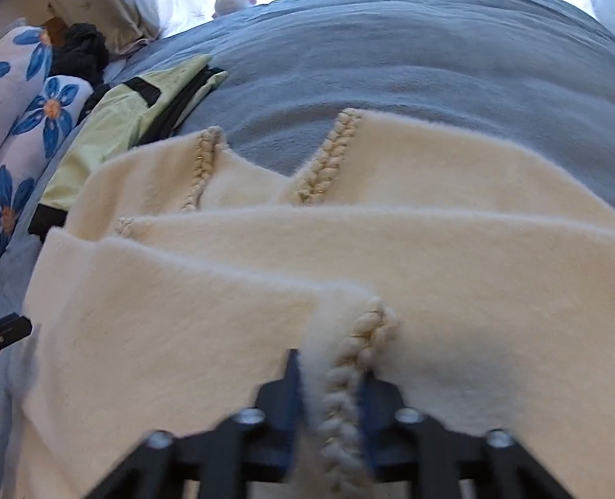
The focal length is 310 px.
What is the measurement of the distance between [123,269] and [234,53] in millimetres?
416

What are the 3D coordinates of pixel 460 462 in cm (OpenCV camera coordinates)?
(3.9, 5.4, 5.6)

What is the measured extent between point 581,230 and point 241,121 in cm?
29.2

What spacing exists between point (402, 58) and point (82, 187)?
0.375 meters

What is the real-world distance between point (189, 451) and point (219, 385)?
0.057 meters

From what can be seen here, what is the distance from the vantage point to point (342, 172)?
0.589 feet

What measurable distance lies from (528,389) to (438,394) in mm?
41

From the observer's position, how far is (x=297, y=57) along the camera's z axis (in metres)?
0.337

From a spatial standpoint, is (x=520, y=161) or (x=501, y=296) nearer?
(x=501, y=296)

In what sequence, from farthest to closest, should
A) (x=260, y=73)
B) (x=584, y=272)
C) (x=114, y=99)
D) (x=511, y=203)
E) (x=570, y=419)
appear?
(x=114, y=99), (x=260, y=73), (x=511, y=203), (x=584, y=272), (x=570, y=419)

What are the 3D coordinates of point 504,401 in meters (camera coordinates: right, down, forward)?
(0.080, 0.061, 0.093)

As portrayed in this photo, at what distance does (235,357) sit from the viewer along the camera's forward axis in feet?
0.410

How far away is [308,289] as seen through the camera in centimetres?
13.1

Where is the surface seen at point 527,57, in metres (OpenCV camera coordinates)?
(0.256, -0.245, 0.239)

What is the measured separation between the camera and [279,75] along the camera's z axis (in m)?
0.321

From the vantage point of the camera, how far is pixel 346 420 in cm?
8.7

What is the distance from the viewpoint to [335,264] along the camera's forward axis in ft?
0.478

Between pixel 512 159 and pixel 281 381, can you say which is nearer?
pixel 281 381

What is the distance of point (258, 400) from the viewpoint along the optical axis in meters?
0.086

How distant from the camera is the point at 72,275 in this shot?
195mm

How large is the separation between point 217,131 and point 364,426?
0.823 ft

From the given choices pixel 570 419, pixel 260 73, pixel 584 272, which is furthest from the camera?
pixel 260 73

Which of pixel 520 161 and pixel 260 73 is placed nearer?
pixel 520 161
